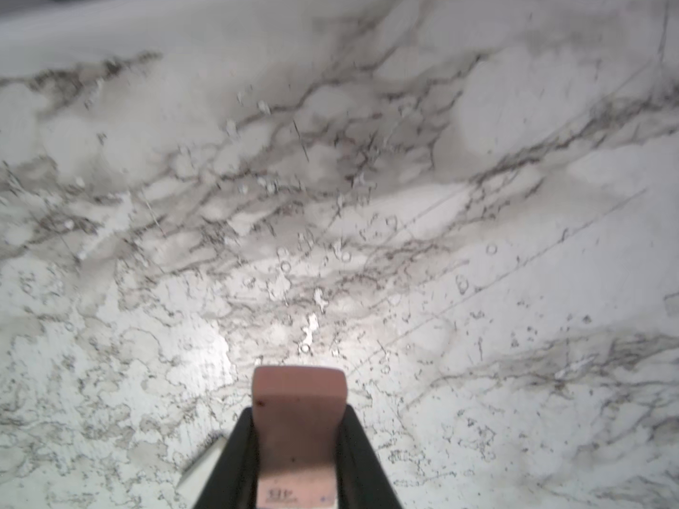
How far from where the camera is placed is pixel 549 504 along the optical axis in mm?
225

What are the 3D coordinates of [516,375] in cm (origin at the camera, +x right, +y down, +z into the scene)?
(10.1, 6.5, 20.1)

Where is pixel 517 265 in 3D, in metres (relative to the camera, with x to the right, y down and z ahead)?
(0.093, 0.005, 0.184)

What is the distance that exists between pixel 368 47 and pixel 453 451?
0.727 feet

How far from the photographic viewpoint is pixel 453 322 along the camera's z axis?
19.0cm

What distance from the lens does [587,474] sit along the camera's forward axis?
0.221 m

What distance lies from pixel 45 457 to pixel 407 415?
24.1 cm

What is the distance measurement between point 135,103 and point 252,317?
0.122 metres

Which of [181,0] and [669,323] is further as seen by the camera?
[669,323]

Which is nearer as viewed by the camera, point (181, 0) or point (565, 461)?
point (181, 0)

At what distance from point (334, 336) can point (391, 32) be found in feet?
0.486

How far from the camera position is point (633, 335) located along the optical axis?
0.198 metres

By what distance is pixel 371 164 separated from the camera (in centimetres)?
16.5

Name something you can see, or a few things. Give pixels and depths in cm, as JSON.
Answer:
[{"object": "pink eraser", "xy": [298, 403], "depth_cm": 8.2}]

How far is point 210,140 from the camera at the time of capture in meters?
0.156

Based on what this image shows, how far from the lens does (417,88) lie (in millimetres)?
158

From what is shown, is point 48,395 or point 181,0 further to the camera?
point 48,395

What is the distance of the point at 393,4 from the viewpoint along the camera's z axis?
14.8 centimetres
